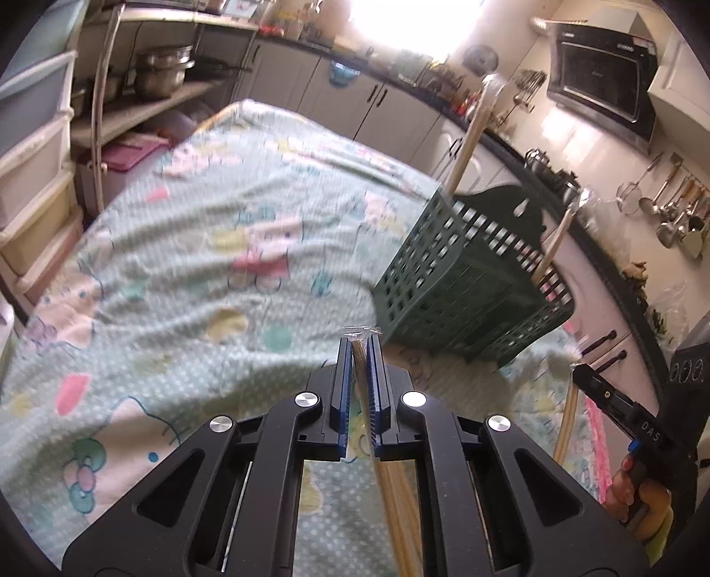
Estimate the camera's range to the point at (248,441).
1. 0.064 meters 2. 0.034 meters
1
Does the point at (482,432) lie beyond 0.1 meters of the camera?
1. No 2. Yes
1
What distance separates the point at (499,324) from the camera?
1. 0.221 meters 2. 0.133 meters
1
